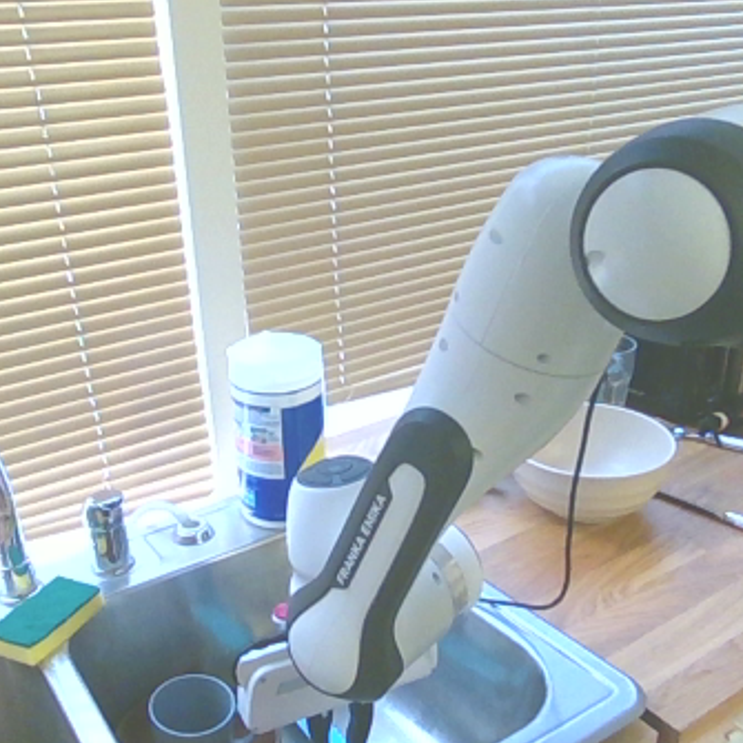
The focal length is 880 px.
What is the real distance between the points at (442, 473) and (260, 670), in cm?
32.8
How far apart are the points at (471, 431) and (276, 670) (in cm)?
35.1
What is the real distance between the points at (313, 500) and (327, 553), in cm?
4.8
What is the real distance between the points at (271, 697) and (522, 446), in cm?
37.7
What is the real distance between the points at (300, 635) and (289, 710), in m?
0.198
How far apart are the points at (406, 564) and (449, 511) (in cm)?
4.9
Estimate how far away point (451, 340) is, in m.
0.571
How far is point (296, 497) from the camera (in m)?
0.747
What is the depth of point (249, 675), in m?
0.793
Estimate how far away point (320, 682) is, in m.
0.654
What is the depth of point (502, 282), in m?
0.528
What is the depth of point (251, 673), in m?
0.792
